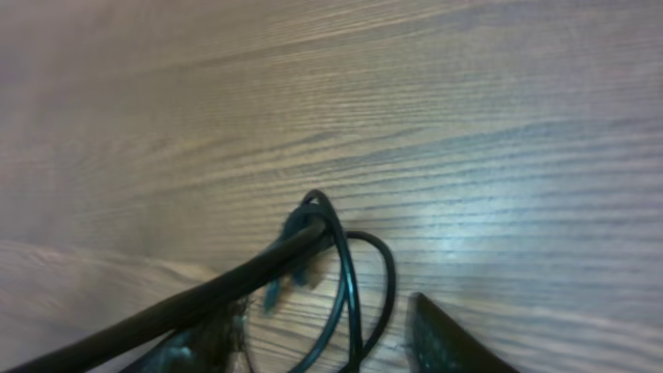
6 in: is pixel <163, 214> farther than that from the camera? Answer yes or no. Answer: yes
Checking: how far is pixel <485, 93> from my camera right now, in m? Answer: 0.241 m
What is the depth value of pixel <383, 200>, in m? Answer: 0.249 m
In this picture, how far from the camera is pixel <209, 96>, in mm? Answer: 340 mm
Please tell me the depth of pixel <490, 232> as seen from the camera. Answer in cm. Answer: 21.7 cm
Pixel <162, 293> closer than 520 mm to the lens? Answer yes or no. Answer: yes
